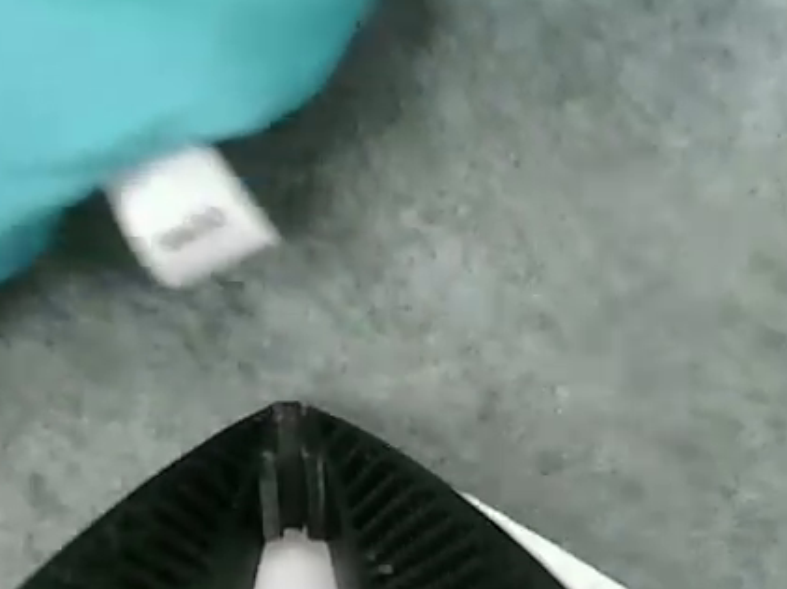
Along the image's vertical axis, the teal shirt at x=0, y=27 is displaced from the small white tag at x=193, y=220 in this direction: up.
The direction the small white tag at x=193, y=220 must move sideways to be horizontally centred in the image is right.
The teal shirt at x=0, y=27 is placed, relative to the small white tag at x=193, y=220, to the left in this shot.
